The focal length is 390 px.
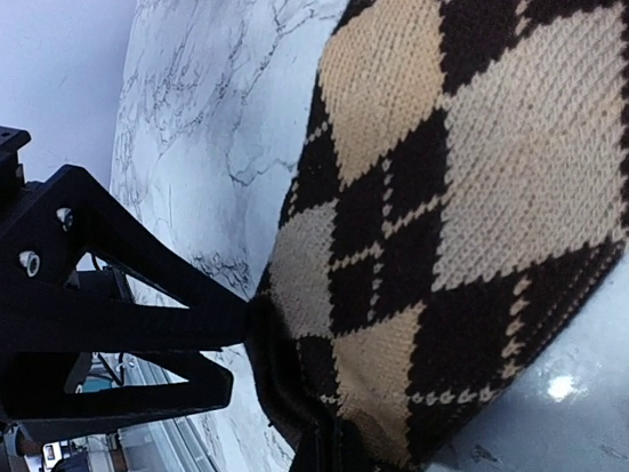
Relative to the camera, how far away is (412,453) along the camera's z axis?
0.074 meters

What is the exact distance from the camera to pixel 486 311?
0.060 meters

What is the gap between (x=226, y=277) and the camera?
160 mm

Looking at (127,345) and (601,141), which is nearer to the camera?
(601,141)

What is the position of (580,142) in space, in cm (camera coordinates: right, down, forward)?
(3.8, -1.4, 4.6)

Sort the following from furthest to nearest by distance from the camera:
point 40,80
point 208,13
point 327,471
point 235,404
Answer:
1. point 40,80
2. point 208,13
3. point 235,404
4. point 327,471

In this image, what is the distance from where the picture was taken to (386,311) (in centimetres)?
7.8

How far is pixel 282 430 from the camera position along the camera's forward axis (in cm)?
10.7

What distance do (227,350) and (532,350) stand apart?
0.436ft

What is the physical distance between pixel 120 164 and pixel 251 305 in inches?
17.11

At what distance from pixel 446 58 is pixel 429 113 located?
0.035 feet

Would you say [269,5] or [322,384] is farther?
[269,5]

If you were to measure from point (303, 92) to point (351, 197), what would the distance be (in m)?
0.046

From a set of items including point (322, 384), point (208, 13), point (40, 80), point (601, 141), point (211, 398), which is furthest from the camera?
point (40, 80)

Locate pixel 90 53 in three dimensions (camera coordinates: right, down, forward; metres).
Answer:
(-0.370, -0.301, 0.530)

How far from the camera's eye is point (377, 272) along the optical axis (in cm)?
8.1

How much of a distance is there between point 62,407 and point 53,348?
39 mm

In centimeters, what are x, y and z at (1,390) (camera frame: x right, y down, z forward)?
(-9.7, 4.7, 8.8)

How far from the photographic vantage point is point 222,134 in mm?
168

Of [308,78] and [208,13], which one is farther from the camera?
[208,13]

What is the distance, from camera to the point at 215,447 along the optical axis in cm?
18.6

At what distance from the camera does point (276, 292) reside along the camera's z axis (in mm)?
114

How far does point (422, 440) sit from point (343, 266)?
0.043m
